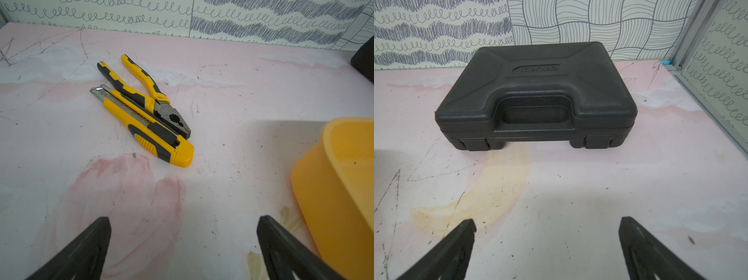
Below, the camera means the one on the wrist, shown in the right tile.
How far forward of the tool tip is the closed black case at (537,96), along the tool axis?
0.148 metres
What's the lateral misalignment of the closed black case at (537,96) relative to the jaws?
left 0.012 metres
